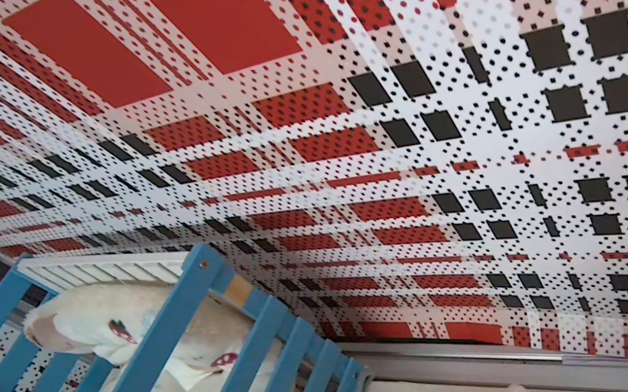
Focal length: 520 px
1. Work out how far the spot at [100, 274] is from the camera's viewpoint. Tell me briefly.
The depth is 535 millimetres.
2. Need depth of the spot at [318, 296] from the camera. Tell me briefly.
Around 598 millimetres.
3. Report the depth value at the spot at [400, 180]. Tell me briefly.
It's 379 millimetres away.
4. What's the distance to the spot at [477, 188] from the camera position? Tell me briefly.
Roughly 347 millimetres from the viewpoint.
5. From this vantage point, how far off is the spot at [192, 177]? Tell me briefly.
Looks like 490 millimetres.
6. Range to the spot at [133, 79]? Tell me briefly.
Approximately 408 millimetres.
